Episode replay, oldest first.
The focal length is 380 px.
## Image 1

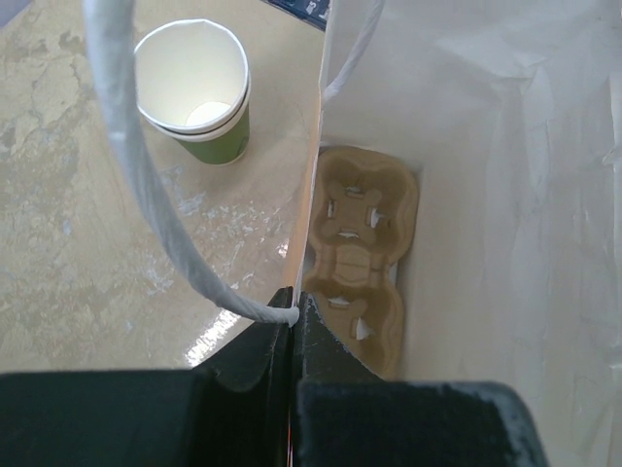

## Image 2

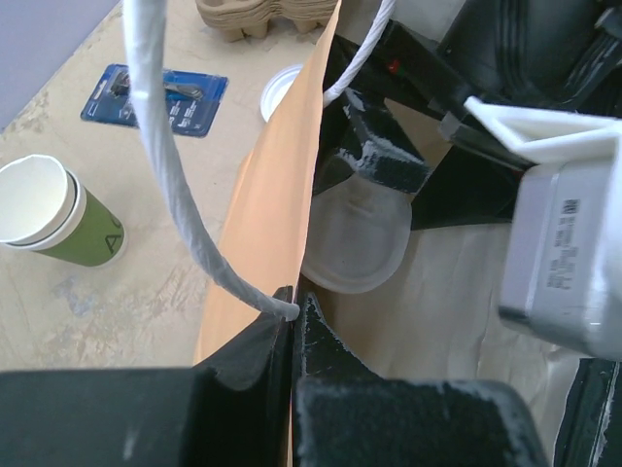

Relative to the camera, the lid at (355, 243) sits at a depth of nine inches.
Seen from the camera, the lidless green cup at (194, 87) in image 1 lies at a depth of thirteen inches.
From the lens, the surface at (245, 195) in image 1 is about fifteen inches away.
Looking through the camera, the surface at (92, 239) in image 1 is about fifteen inches away.
